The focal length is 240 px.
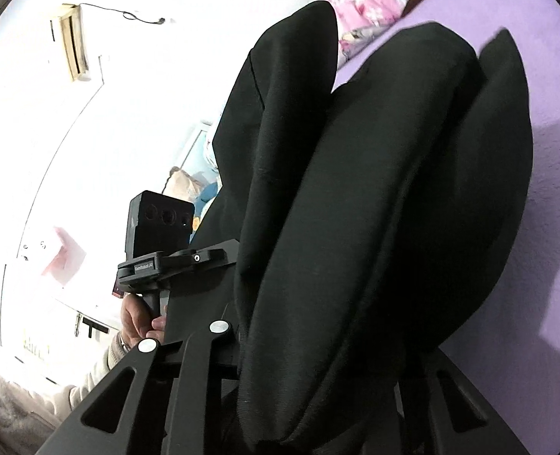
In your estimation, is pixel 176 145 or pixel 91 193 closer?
pixel 91 193

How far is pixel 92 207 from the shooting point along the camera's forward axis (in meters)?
1.37

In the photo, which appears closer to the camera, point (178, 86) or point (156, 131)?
point (178, 86)

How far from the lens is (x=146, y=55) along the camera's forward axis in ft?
3.68

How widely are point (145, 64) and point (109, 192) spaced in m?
1.00

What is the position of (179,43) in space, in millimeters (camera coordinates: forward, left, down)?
(1032, 630, -1139)

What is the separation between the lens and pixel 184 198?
5.082 ft

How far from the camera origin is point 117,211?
146.2 centimetres

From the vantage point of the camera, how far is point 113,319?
1.32 metres

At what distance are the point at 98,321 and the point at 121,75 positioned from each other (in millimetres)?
1941

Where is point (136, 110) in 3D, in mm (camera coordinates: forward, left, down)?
(1603, 1262, -1022)

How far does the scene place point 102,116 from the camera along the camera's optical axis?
1.44 metres

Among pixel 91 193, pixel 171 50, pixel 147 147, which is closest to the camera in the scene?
pixel 171 50

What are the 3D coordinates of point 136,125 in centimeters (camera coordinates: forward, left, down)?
(159.7, 122.0, -85.9)

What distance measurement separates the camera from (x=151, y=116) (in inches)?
65.77

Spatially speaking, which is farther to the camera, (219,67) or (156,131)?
(156,131)

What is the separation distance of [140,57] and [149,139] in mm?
711

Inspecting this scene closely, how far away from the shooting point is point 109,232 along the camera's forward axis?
1.41m

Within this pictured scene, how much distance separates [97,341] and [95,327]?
0.364 feet

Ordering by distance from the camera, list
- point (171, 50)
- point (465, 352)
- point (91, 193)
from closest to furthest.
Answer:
point (465, 352) < point (171, 50) < point (91, 193)

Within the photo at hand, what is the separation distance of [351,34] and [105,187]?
1828mm

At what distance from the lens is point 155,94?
1523 mm

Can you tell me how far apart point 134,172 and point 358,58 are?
171.6 cm
